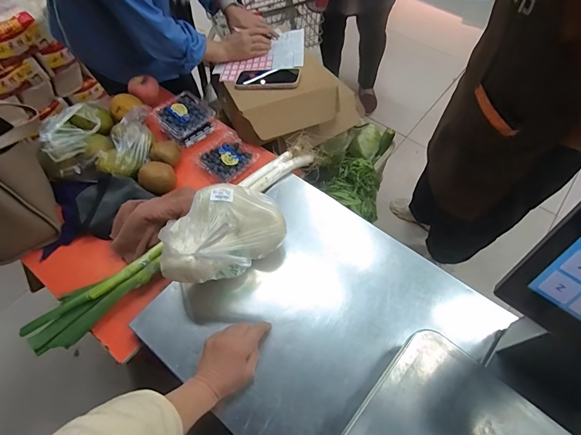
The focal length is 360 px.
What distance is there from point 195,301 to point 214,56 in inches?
27.54

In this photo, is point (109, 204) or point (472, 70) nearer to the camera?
point (109, 204)

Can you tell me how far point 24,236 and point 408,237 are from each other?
4.972 ft

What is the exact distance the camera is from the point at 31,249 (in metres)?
0.771

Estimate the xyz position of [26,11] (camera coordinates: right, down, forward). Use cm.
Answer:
(-109.1, -85.3, 147.9)

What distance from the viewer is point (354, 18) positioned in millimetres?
1928

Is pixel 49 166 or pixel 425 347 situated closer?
pixel 425 347

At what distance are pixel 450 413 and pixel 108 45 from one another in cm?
117.0

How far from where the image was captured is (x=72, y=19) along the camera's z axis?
3.286 feet

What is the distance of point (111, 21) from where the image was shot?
37.13 inches

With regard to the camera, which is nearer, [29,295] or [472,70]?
[472,70]

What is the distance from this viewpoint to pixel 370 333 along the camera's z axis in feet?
2.111

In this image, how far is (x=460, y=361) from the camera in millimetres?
542

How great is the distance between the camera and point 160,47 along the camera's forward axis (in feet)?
3.124

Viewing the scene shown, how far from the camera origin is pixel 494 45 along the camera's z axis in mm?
796

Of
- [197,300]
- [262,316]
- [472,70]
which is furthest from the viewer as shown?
[472,70]

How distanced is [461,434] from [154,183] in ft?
2.467

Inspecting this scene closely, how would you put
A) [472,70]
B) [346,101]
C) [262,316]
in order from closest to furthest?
[262,316] < [472,70] < [346,101]

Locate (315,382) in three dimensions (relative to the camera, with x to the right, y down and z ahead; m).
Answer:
(0.041, 0.276, 0.600)

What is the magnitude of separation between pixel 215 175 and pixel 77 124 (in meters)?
0.376

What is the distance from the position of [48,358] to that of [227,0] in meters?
1.563

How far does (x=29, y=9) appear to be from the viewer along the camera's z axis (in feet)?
4.965

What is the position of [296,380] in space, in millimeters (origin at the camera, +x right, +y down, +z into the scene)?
(9, 273, 599)
